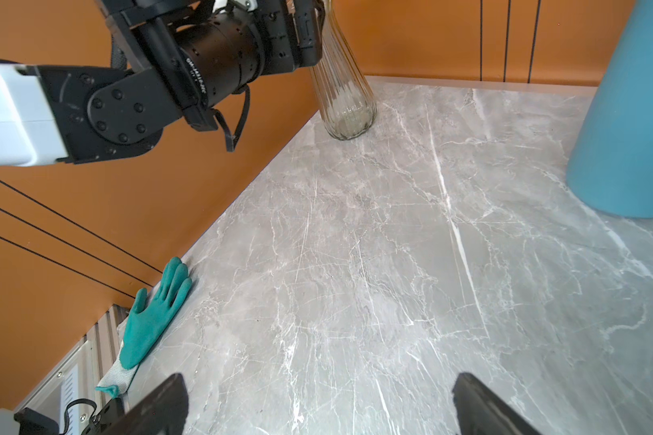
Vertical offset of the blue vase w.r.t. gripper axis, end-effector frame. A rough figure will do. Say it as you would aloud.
up three centimetres
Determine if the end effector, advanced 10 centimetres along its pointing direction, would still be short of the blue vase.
yes
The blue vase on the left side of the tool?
no
